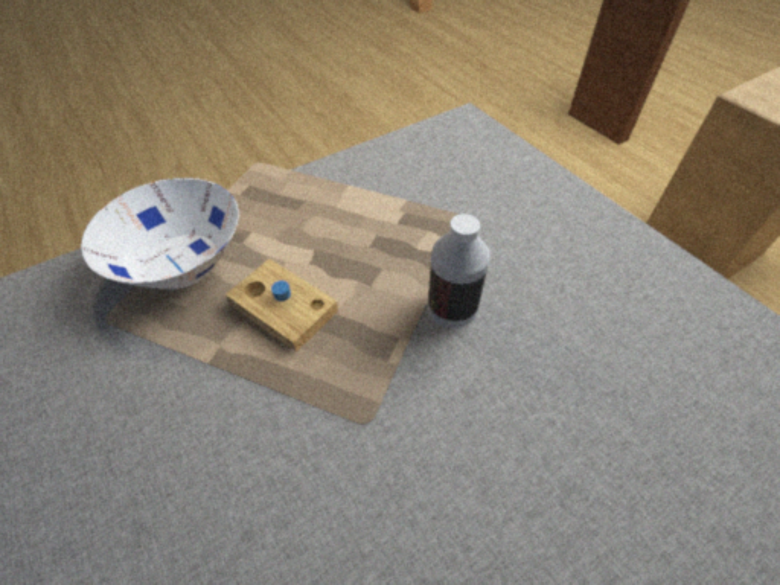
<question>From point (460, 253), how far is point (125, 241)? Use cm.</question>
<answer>45.7</answer>
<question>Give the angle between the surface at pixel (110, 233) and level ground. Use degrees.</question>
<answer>57</answer>
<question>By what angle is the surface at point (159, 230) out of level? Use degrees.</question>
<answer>53</answer>
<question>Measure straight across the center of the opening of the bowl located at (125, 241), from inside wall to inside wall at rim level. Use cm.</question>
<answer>18.9</answer>
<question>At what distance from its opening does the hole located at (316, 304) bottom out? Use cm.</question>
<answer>0.9</answer>
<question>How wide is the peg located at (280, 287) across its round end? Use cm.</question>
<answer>2.2</answer>
